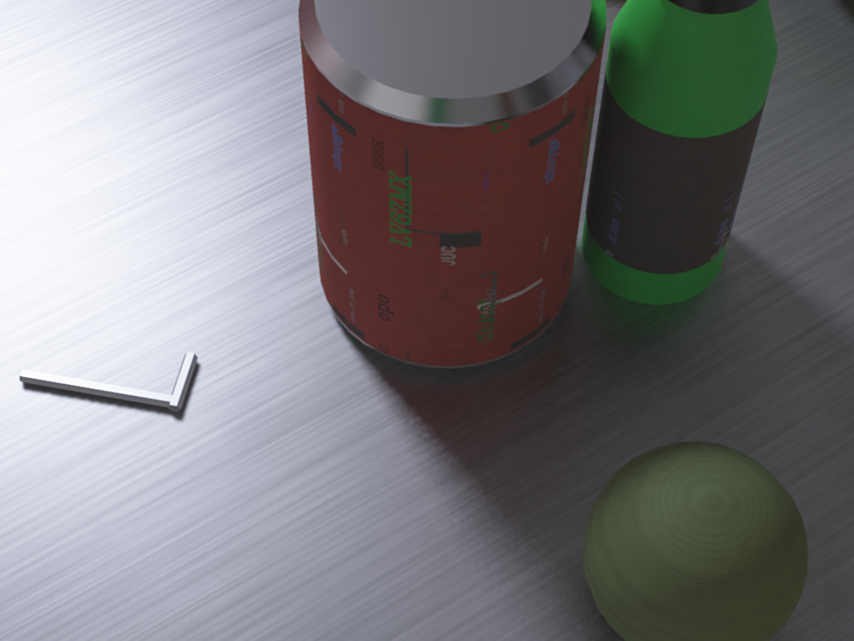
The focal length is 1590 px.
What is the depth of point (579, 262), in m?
0.47
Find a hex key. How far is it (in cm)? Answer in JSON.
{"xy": [121, 391], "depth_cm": 44.1}
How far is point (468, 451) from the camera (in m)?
0.43
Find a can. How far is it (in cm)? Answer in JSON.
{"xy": [449, 166], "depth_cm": 37.4}
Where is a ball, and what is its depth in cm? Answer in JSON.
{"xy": [695, 547], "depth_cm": 36.2}
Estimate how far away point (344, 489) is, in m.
0.43
